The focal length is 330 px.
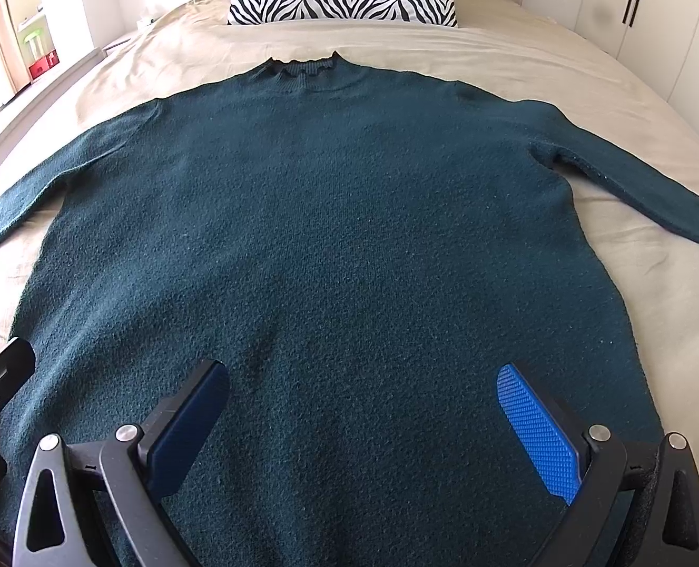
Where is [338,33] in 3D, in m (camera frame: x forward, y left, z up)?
(0.471, 0.024, 0.457)

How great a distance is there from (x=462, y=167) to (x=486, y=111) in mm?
129

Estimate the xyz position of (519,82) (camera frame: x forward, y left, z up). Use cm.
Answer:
(40.3, -27.4, 32.6)

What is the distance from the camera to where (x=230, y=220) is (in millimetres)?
205

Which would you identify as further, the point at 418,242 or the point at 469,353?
the point at 418,242

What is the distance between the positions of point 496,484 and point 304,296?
0.483ft

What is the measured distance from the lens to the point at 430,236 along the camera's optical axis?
8.59 inches

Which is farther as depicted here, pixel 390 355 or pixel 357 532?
pixel 390 355

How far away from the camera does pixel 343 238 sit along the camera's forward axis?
0.208 meters

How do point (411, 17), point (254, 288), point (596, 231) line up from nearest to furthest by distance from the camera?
point (254, 288), point (596, 231), point (411, 17)

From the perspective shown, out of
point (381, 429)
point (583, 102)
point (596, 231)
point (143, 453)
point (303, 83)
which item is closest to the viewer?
point (143, 453)

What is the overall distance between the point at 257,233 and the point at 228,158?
84 millimetres

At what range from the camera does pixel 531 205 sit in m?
0.238

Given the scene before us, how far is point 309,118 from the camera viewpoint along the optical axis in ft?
0.887

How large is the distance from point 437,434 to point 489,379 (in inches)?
1.70

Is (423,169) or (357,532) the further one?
(423,169)

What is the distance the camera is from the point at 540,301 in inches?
7.52

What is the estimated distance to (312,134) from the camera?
25.8 centimetres

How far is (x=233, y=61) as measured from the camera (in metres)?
0.362

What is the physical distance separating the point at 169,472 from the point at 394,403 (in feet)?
0.378

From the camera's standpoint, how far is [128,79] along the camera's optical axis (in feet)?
1.265

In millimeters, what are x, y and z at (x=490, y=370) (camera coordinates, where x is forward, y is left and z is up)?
(166, -78, -49)

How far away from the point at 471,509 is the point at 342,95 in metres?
0.353
